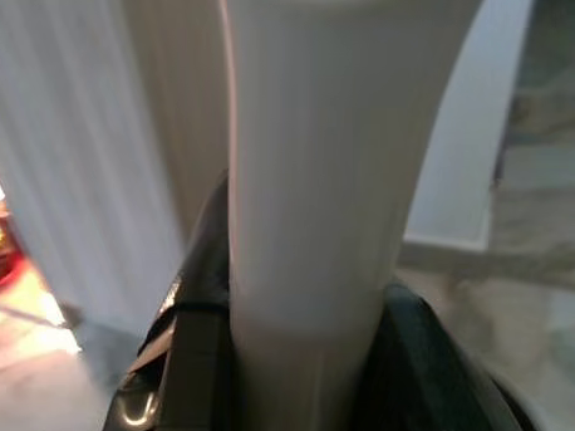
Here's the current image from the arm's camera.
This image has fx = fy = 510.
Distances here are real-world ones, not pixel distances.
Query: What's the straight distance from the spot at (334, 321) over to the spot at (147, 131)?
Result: approx 68 cm
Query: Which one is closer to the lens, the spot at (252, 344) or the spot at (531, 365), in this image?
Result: That would be the spot at (252, 344).
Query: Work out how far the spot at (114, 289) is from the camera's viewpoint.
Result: The spot at (114, 289) sits about 96 cm away.
